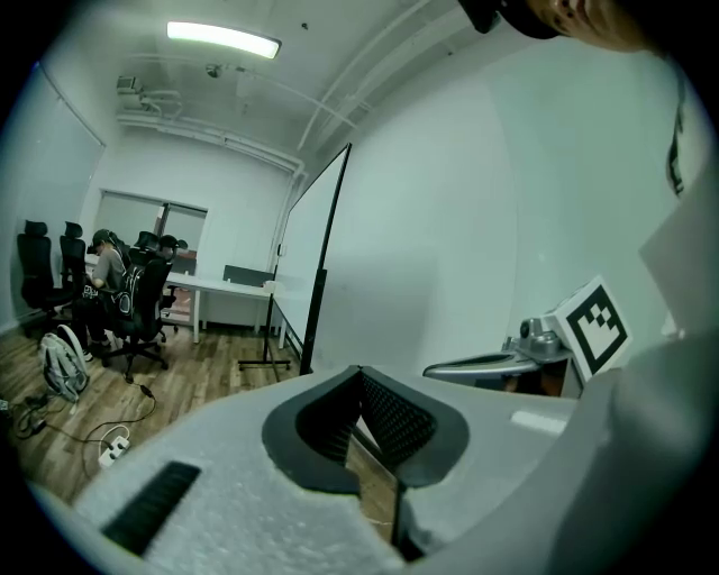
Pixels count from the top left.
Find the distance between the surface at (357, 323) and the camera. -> 4.2 feet.
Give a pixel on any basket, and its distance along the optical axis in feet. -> I'd need a view that shows the basket, and this one doesn't.
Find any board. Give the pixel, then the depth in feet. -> (306, 258), 2.6 feet
